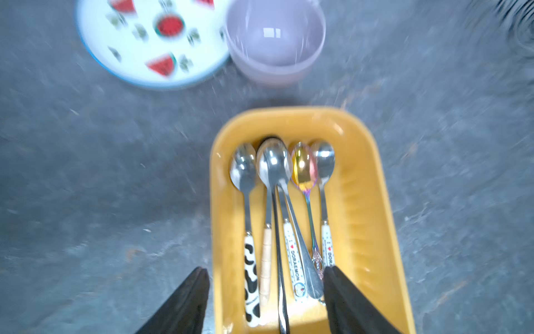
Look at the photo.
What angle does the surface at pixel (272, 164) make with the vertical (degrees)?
71°
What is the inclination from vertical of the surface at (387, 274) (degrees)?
3°
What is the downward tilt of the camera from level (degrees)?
75°
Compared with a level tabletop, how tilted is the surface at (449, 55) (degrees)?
0°
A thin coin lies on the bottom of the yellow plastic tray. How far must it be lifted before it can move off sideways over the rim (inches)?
2.5 inches
